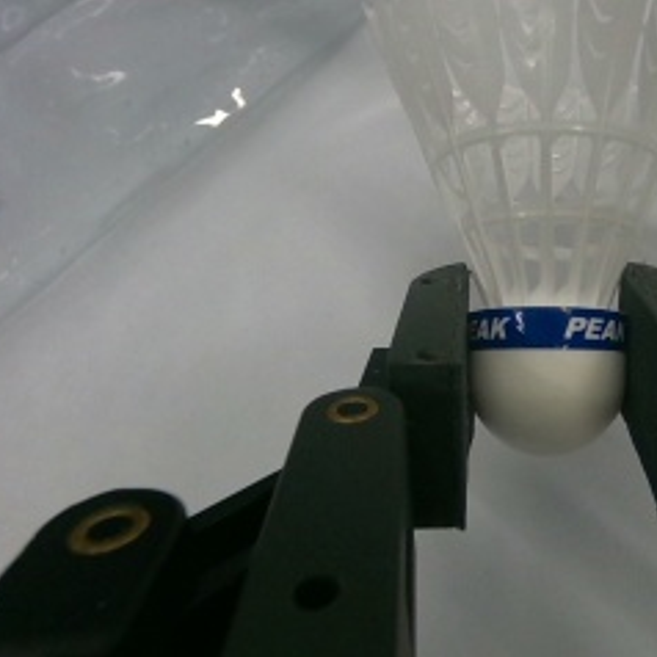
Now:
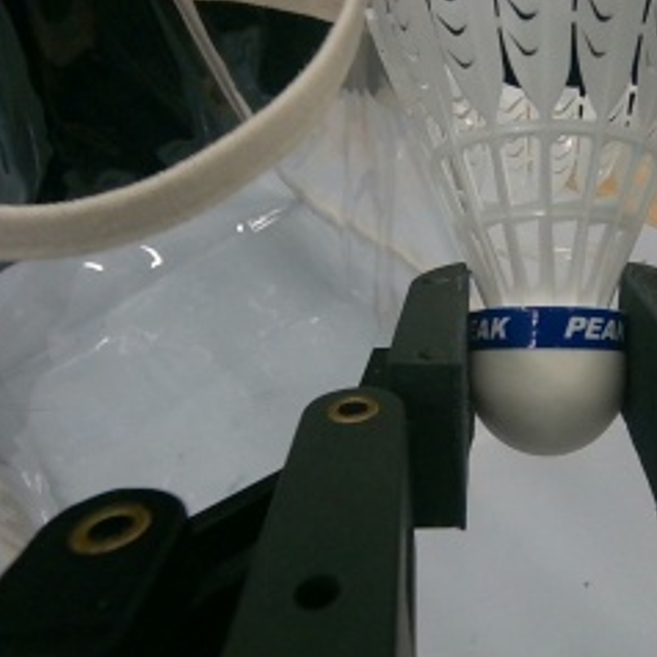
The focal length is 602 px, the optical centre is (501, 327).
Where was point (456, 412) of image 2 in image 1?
on the gripper
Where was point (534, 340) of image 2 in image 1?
moved
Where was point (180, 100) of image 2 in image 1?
out of view
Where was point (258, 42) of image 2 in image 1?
out of view
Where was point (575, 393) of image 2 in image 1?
moved
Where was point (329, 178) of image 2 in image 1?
out of view
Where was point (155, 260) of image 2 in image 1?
out of view
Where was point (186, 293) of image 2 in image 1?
out of view
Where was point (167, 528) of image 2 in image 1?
on the gripper
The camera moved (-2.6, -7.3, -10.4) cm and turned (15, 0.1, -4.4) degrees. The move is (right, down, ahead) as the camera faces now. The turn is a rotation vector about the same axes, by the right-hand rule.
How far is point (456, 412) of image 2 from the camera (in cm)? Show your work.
Match in image 1: it moves with the camera, so can't triangulate
Estimated depth ≈ 7.6 cm
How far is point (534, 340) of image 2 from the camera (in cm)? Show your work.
Match in image 1: it moved, so can't triangulate
Estimated depth ≈ 9.4 cm
